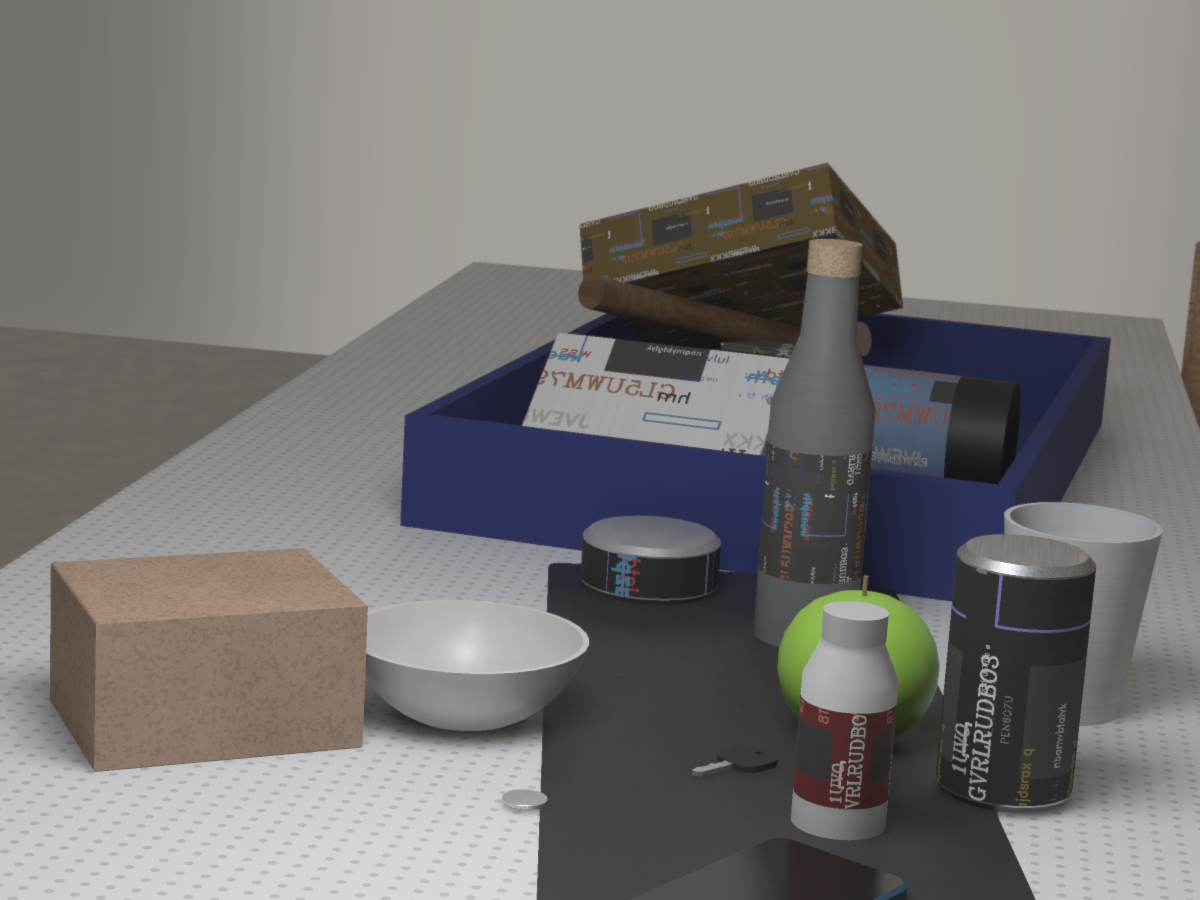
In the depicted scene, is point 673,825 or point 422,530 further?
point 422,530

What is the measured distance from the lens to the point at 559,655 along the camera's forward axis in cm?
128.5

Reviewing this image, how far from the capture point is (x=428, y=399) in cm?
202.3

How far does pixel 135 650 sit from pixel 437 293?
4.609ft

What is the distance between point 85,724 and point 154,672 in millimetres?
46

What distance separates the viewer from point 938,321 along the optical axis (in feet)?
6.867

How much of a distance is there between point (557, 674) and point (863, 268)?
72.2cm

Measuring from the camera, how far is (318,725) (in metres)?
1.200

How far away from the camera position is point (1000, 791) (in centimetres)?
116.7

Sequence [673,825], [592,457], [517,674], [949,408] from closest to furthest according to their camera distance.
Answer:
[673,825] < [517,674] < [592,457] < [949,408]

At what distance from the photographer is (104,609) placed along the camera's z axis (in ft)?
3.817

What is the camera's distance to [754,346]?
188.4 centimetres

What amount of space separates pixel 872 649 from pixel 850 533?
284mm

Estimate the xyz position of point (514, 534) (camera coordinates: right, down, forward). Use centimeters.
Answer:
(-5.6, 5.5, 160.5)

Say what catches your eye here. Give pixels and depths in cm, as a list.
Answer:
- bottle (846, 726): 111.4 cm
- box (206, 657): 116.9 cm

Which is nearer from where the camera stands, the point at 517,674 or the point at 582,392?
the point at 517,674

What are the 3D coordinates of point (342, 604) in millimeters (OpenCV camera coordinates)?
(-125, 75, 1194)

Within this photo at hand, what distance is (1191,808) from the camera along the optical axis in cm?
119.7
